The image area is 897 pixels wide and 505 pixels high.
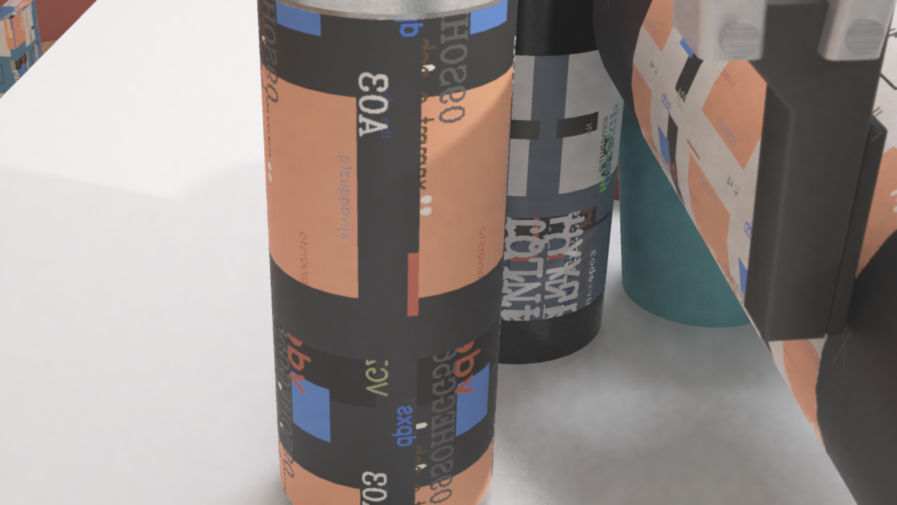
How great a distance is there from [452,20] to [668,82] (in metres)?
0.048

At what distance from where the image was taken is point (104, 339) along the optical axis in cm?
36.9

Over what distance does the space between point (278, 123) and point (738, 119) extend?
91 mm

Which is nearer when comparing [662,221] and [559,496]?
[559,496]

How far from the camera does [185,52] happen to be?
592 mm

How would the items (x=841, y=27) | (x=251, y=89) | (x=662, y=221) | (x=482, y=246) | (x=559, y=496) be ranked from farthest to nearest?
(x=251, y=89)
(x=662, y=221)
(x=559, y=496)
(x=482, y=246)
(x=841, y=27)

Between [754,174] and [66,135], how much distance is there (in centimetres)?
36.0

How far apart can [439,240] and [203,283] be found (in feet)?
0.542

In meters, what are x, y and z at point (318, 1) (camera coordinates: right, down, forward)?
(-0.024, -0.047, 0.232)

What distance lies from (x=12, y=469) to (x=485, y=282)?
0.136m

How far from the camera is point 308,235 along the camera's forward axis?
10.08 inches

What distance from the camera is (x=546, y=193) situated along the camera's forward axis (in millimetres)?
337

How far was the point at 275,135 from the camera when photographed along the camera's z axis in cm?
25.3

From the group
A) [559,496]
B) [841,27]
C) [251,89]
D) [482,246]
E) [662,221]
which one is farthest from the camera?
[251,89]

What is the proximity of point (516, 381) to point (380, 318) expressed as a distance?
0.340 feet

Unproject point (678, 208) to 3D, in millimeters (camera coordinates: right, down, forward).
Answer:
(67, -13, 364)

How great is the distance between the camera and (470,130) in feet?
0.810

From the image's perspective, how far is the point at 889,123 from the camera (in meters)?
0.184

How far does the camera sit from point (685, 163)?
241mm

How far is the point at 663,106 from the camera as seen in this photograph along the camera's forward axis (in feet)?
0.829

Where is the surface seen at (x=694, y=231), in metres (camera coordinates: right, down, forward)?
(0.072, -0.006, 0.365)

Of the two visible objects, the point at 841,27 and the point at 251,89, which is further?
the point at 251,89
